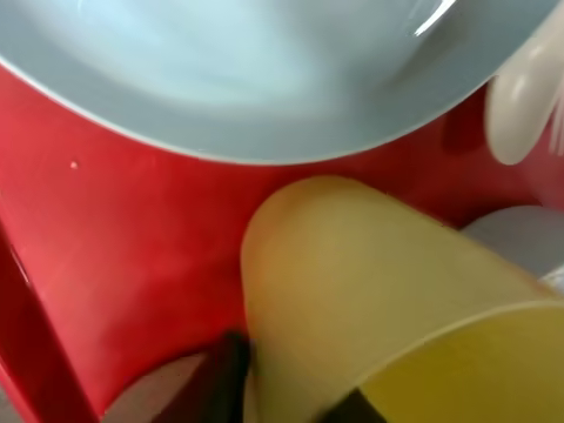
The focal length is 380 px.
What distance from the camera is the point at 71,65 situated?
0.293 ft

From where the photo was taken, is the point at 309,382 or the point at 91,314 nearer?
the point at 309,382

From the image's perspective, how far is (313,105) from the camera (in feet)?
0.386

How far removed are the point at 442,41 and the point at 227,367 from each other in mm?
113

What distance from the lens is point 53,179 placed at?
0.110 meters

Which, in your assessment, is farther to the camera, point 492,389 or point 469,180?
point 469,180

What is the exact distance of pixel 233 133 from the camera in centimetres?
10.5

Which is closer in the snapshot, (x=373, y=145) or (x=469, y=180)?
(x=373, y=145)

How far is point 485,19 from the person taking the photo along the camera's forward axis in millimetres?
116

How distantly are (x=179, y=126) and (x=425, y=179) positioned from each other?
10.0 centimetres

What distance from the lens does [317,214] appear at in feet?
0.365

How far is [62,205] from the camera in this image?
0.376 ft

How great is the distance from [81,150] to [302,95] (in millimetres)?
67

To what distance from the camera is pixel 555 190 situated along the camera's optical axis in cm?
17.8

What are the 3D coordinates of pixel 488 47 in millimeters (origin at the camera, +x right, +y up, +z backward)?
(62, 49, -114)

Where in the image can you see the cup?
(391, 282)

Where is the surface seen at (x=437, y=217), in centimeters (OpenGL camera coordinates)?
(6.7, -0.3, -16.4)

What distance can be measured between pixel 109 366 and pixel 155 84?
4.41 inches
